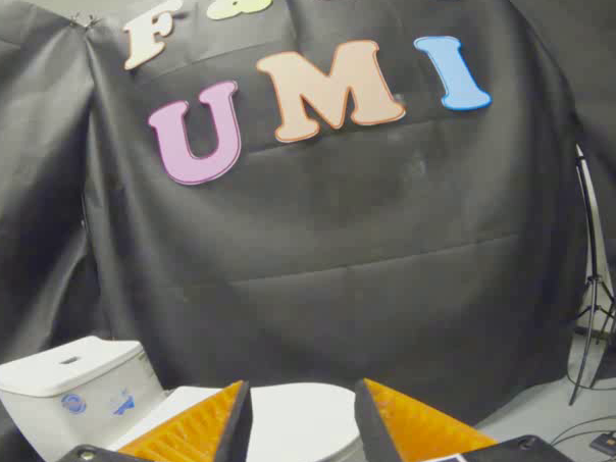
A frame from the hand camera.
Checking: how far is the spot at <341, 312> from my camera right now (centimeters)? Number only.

80

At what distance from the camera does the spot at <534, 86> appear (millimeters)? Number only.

706

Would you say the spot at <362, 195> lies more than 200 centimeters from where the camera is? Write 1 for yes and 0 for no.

0

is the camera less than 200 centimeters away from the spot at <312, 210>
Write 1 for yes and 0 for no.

1

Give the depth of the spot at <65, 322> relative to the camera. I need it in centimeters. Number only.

74

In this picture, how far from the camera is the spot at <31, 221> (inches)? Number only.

27

